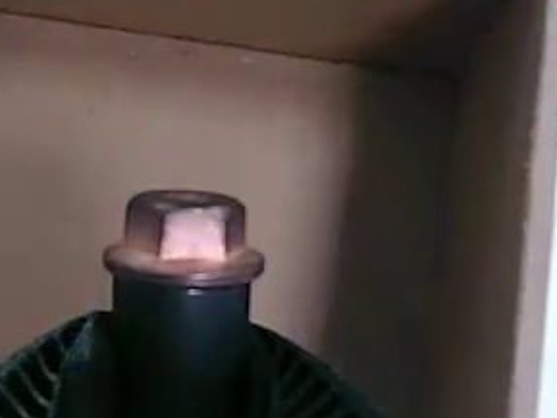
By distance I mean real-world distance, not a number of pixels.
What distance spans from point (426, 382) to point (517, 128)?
55mm

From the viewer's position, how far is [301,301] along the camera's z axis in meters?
0.188

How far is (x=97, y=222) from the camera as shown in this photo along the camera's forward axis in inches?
7.63

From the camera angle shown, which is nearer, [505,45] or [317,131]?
[505,45]

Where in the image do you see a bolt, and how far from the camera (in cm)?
(184, 239), 11.9 cm

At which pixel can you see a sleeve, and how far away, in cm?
(178,417), 12.1 cm

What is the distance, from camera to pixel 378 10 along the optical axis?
0.189m

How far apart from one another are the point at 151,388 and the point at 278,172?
0.284 feet

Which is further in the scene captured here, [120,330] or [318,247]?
[318,247]

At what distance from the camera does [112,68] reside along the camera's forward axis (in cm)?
20.7

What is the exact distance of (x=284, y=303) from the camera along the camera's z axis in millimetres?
187

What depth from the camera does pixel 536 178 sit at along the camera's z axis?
0.147 m

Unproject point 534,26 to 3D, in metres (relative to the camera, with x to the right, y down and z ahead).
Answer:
(0.046, -0.033, 0.163)

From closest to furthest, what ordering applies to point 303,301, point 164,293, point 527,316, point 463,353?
point 164,293, point 527,316, point 463,353, point 303,301

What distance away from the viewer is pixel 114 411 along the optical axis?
12.5cm

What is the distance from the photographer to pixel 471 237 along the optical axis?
0.563 feet

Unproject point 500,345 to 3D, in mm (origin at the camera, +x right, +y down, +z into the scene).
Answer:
(35, 22, 143)

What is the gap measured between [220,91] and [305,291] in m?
0.052

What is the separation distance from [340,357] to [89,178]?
7.0 centimetres
